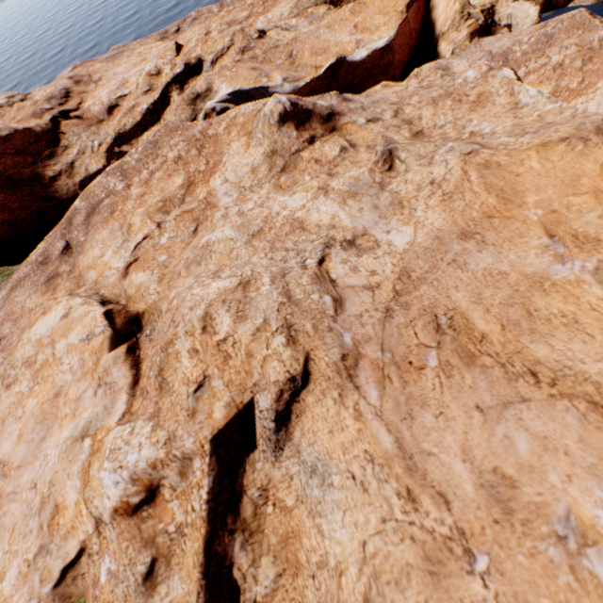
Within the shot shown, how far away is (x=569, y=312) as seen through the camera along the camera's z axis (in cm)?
1147

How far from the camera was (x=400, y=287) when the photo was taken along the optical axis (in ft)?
44.7

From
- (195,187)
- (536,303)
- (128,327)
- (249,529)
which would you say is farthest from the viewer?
(195,187)

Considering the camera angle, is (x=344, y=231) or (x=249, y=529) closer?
(x=249, y=529)

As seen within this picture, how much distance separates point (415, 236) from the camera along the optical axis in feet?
47.6

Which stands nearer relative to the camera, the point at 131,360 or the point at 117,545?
the point at 117,545

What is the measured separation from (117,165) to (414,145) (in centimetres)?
2307

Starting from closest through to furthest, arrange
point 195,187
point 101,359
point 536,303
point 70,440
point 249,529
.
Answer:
point 249,529, point 536,303, point 70,440, point 101,359, point 195,187

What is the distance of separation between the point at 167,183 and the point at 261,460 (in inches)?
836

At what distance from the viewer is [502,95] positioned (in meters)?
19.3

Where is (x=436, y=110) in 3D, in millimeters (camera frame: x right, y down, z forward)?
(9361, -13210, 20875)

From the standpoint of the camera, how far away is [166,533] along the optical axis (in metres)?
11.0

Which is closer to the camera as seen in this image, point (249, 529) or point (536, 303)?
point (249, 529)

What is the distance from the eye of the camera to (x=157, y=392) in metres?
13.6

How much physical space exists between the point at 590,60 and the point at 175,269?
113ft

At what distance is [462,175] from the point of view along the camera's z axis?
1454 centimetres

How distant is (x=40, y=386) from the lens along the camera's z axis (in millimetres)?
15633

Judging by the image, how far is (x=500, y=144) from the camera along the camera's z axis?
50.7 ft

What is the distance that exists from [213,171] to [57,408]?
1839cm

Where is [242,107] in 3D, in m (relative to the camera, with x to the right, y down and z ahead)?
(-4.98, -16.39, 25.52)

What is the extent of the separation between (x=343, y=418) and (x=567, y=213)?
1269 cm

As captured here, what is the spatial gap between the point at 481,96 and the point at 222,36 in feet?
106

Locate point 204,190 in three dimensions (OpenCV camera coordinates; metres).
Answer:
(-7.13, -8.18, 22.27)
